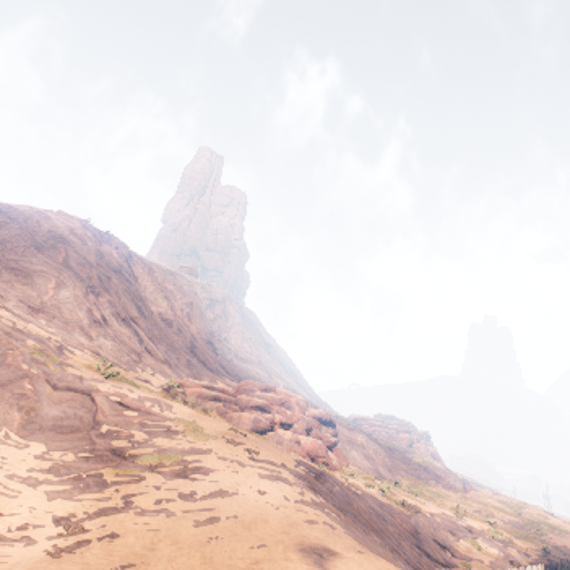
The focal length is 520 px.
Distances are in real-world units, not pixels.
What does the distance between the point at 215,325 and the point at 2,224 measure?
34824mm

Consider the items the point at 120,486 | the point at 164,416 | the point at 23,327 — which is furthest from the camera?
the point at 23,327

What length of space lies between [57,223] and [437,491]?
1734 inches

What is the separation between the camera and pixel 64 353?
27.1 m

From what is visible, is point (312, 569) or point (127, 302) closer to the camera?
point (312, 569)

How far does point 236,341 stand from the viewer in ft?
248

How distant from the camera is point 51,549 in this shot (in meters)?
12.9

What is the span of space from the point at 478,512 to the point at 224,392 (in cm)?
2829

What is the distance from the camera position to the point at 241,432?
2340 centimetres

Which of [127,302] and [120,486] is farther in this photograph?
[127,302]

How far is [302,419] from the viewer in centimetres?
3446

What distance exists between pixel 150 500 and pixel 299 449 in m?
17.4

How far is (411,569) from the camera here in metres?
19.4

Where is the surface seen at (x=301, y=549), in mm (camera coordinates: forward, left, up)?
(13469, -535, -6510)

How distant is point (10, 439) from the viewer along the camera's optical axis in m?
18.7

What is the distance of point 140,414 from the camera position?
2190 centimetres

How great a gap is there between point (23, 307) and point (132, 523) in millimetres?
22942

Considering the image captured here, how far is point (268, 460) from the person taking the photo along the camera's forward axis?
809 inches

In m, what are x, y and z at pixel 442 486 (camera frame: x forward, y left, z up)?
(57.20, -17.78, -22.17)

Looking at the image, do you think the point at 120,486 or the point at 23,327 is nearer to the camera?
the point at 120,486

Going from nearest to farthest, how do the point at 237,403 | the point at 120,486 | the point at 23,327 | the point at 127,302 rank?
the point at 120,486 → the point at 23,327 → the point at 237,403 → the point at 127,302

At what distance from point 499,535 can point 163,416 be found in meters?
28.2

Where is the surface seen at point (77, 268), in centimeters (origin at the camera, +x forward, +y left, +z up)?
(4181, 1511, 139)
